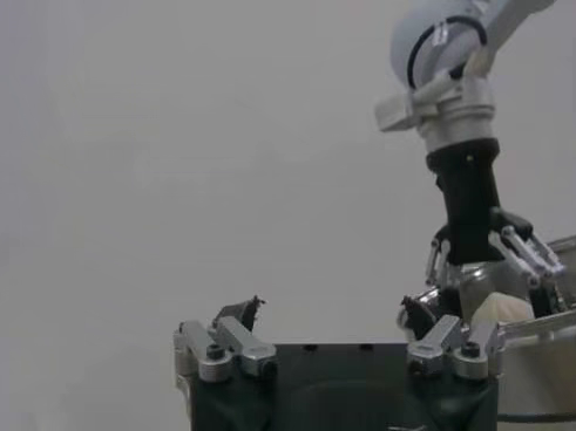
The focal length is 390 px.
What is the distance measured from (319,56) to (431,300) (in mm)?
467

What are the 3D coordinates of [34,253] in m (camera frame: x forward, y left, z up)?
(0.635, 0.403, -0.061)

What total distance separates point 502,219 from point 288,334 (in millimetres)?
439

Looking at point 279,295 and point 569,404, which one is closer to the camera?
point 569,404

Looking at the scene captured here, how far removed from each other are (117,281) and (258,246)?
0.236 meters

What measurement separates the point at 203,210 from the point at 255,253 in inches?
4.51

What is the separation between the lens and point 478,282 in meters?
0.500

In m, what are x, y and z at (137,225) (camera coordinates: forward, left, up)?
(0.653, 0.248, -0.017)

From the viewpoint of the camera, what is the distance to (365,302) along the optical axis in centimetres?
68.4

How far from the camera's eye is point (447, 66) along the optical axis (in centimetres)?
33.9

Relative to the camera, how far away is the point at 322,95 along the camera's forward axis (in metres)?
0.692

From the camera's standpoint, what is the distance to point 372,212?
69.3 centimetres

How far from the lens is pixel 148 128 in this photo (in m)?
0.656

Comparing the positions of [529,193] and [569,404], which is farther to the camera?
[529,193]

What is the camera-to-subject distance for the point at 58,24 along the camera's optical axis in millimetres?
638

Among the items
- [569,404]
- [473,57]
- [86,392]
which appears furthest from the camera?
[86,392]

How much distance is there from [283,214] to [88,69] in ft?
1.301

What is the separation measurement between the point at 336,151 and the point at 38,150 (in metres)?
0.490

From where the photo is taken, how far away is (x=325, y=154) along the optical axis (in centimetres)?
69.1

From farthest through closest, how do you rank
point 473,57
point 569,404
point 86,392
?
point 86,392
point 473,57
point 569,404

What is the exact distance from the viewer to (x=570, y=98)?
706mm

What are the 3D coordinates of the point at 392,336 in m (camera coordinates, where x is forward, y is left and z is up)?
(0.683, -0.188, -0.219)

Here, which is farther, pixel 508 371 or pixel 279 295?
pixel 279 295
